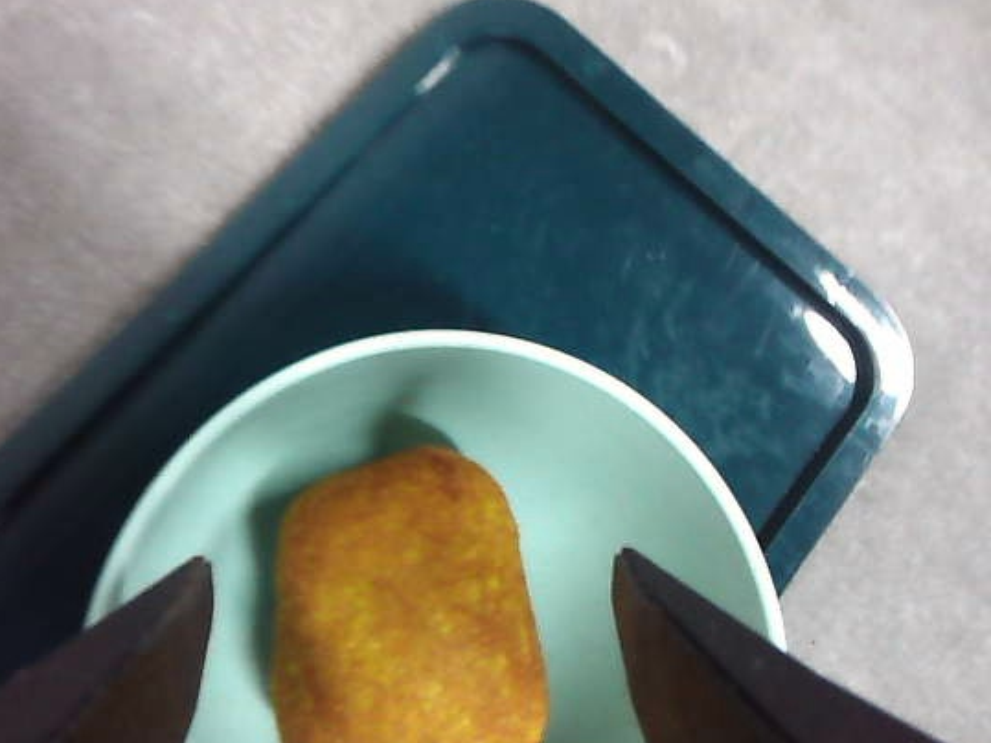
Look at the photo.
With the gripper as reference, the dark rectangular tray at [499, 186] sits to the right.
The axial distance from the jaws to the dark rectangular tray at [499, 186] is 0.120m.
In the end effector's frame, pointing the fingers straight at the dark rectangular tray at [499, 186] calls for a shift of 0.021m to the right and 0.041m up.
